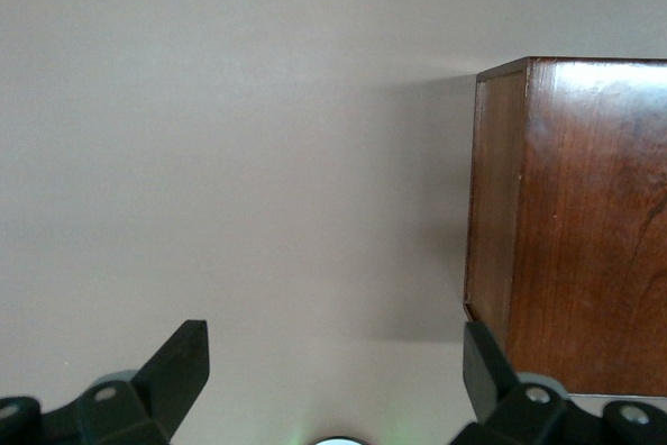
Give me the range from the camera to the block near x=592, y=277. 17.0 inches
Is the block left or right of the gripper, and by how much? right 9.4 inches
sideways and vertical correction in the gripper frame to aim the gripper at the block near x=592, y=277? right 9.4 inches, down 2.3 inches
